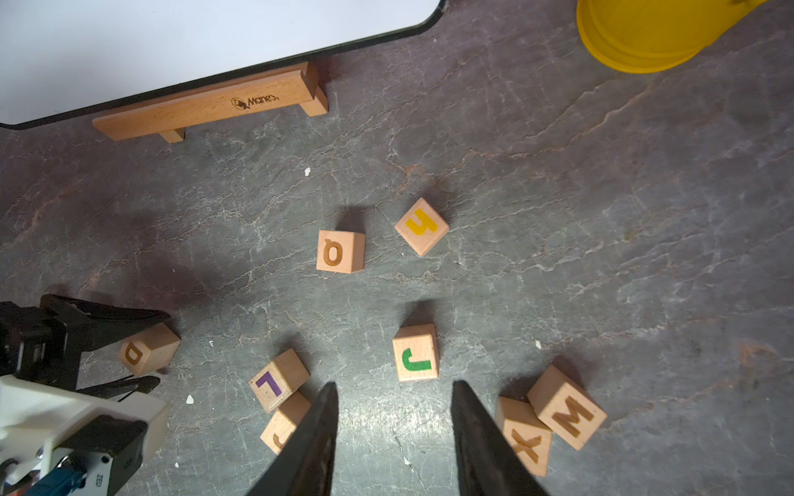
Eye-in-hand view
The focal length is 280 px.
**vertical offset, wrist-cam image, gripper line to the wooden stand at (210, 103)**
3.2 inches up in the tool frame.

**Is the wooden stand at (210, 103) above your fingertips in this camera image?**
Yes.

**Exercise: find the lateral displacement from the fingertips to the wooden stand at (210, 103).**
Close to 5.5 inches left.

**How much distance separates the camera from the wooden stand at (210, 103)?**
Approximately 8.3 inches.

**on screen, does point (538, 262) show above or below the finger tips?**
In the photo, point (538, 262) is above the finger tips.

